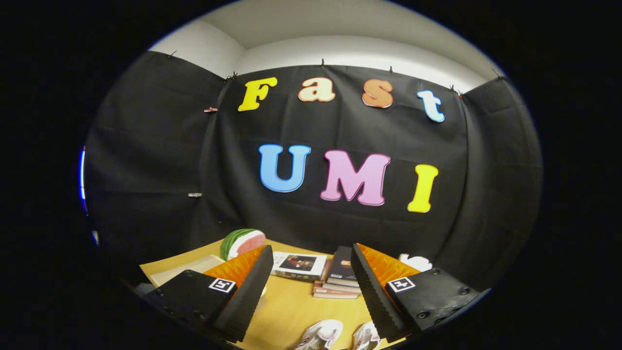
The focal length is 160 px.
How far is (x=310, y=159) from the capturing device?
2.931 ft

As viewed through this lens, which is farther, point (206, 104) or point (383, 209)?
point (206, 104)

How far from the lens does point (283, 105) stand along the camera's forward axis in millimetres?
930

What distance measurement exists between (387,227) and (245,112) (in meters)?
1.300

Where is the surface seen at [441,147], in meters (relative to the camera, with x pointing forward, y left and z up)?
(0.725, -0.773, 0.240)

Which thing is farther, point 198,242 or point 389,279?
point 198,242

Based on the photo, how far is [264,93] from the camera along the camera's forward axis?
96.3 cm

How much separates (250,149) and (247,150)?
0.026 m

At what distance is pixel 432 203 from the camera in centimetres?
75.3

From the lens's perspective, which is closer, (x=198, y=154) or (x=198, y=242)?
(x=198, y=242)

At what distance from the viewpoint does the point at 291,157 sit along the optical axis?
918 millimetres

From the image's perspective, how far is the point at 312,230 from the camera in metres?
0.895

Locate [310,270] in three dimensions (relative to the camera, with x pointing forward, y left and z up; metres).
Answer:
(0.497, 0.018, -0.373)

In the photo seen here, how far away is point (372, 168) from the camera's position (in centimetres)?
81.7

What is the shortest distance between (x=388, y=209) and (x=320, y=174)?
1.464 feet

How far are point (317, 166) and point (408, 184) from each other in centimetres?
53.2

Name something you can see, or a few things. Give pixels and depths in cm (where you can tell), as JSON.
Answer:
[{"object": "counter", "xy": [287, 311]}, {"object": "watermelon slice", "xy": [242, 241], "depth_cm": 59.2}, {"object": "single book", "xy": [299, 266], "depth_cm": 53.2}]

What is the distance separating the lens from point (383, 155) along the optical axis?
804 mm
